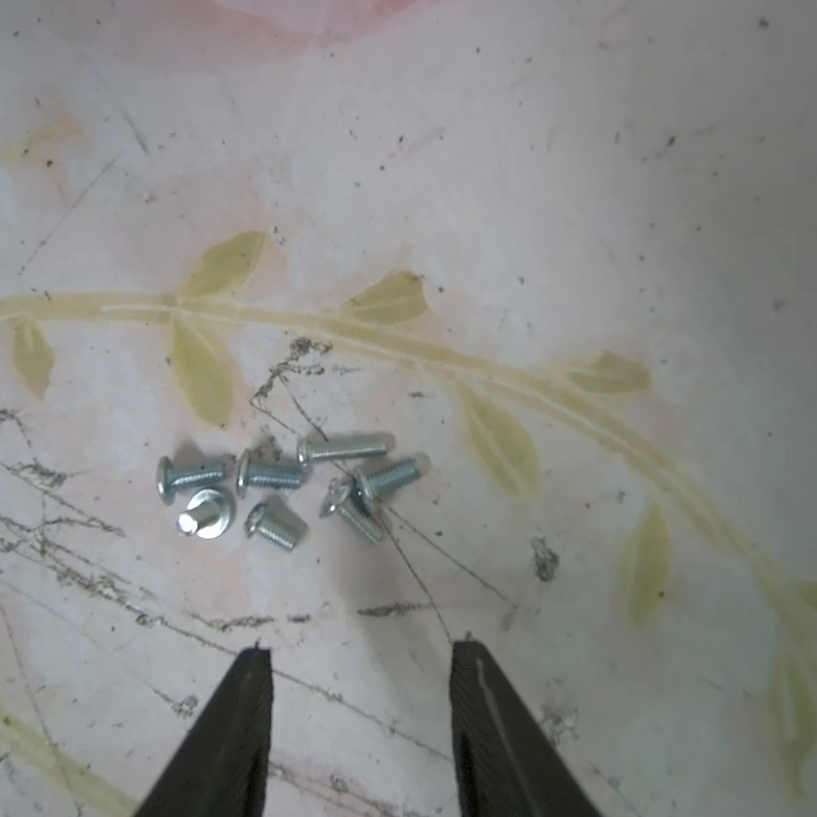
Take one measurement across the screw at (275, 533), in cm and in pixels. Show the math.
Actual span ≈ 1.4 cm
Edge pixels: (251, 511), (292, 548)
Apparent span = √((292 - 251)² + (548 - 511)²) = 55 px
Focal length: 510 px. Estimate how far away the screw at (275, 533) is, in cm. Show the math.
Distance from the camera = focal length · actual span / apparent span = 510 · 1.4 / 55 = 13.0 cm
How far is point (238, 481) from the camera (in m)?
0.132
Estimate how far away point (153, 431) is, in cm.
13.6
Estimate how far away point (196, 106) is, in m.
0.141
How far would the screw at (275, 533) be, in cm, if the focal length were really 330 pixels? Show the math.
Distance from the camera = focal length · actual span / apparent span = 330 · 1.4 / 55 = 8.4 cm
